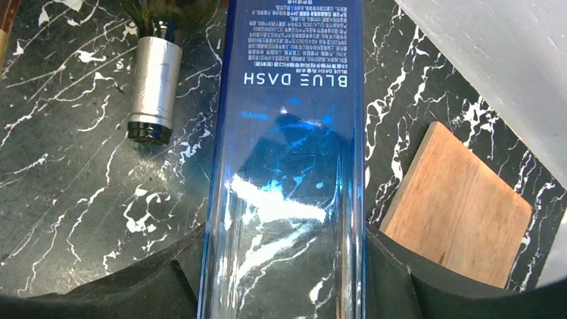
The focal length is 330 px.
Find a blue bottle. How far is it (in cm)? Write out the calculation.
Location: (284, 284)
Edges: (211, 181), (362, 181)
Span in pixels = 362 - 211 = 151 px
Physical span ≈ 5.7 cm
Depth = focal length · physical span / span in pixels = 330 · 5.7 / 151 = 12.5 cm
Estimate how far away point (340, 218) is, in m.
0.121
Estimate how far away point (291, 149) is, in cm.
12.7
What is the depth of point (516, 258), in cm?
48.6
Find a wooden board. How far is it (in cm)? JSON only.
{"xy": [458, 215], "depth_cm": 42.5}
